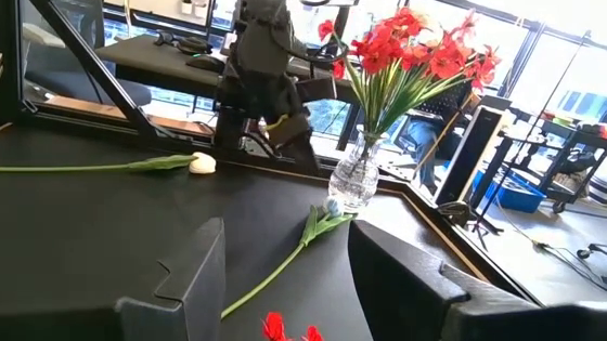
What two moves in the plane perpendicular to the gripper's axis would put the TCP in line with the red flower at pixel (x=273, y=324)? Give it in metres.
Shift 0.007m to the left and 0.155m down.
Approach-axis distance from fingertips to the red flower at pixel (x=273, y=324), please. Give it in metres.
0.126m in the pointing direction.
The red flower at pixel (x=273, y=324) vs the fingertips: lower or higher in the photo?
In the photo, the red flower at pixel (x=273, y=324) appears lower than the fingertips.
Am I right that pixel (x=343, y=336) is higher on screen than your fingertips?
No.
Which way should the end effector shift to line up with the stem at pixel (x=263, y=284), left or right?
I'm going with left.
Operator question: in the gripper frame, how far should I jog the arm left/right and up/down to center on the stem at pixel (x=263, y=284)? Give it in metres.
It's 0.016m to the left and 0.179m down.
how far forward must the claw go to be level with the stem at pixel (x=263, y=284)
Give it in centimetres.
20.7cm in the pointing direction.
